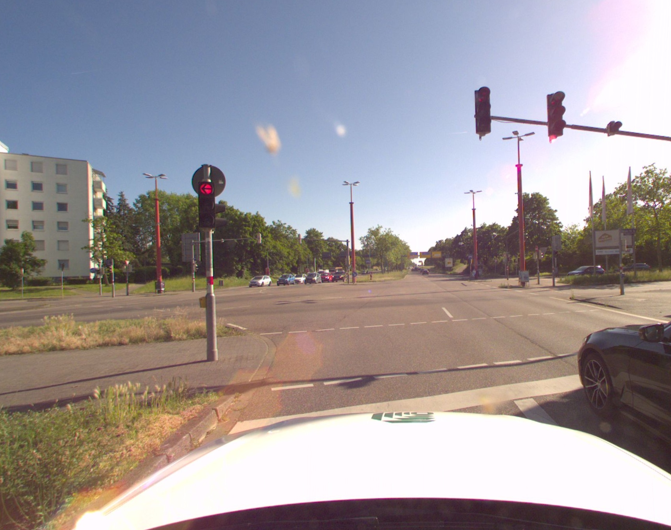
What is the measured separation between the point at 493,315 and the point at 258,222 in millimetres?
60805

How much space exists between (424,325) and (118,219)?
8955 cm

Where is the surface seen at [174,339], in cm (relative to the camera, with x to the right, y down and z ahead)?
(-379, 180, 1005)

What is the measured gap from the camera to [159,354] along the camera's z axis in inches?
325

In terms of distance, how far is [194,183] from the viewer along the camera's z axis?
24.6 feet

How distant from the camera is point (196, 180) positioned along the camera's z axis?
749cm

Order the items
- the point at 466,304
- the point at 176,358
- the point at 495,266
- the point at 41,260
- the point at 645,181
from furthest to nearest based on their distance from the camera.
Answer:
the point at 495,266 → the point at 41,260 → the point at 645,181 → the point at 466,304 → the point at 176,358

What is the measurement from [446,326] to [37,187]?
75.1 meters

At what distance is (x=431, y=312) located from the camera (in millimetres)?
13444

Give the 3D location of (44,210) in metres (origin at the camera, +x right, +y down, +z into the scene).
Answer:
(-40.68, -7.64, 62.41)

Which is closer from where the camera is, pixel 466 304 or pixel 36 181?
pixel 466 304

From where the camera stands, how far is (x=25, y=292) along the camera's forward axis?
49890 millimetres

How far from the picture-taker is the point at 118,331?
10.6 metres

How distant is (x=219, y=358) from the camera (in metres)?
7.35

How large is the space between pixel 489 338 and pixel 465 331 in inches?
42.5

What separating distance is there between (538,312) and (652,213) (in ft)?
107

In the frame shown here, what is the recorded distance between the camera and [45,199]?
62467 mm

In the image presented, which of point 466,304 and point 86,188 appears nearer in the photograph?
point 466,304

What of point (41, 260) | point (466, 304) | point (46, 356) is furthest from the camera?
point (41, 260)

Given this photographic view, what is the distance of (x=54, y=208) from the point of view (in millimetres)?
62871

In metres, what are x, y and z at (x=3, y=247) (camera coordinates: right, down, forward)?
(-44.63, -2.26, 60.76)

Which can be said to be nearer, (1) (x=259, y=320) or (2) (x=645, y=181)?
(1) (x=259, y=320)

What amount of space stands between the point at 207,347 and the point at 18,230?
66917 mm
